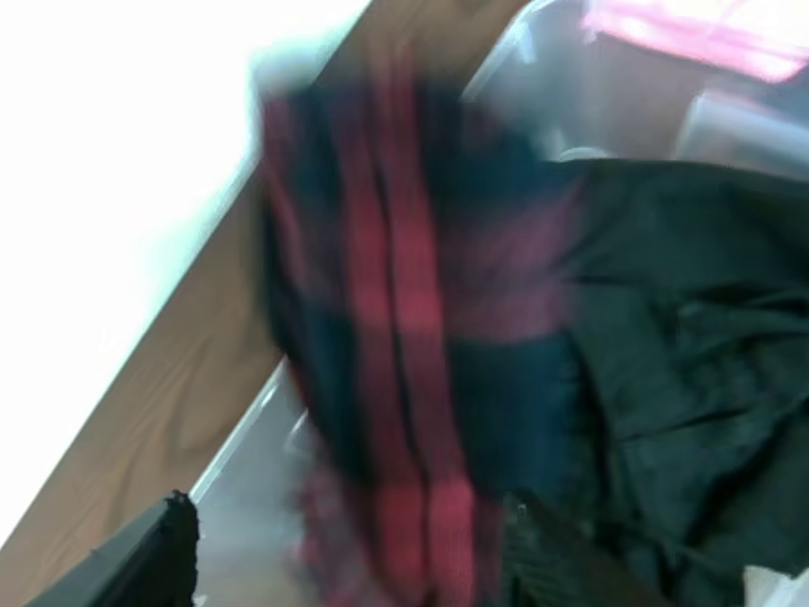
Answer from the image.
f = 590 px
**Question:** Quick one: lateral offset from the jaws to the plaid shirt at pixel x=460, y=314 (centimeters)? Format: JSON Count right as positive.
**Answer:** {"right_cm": 6.9}

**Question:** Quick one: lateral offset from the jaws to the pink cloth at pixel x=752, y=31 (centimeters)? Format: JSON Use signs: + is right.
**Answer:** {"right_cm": 25.5}

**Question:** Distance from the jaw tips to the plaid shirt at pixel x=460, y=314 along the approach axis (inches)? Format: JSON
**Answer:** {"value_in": 8.5}

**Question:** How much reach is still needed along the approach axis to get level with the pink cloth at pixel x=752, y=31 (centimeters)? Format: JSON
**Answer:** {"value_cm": 32.1}

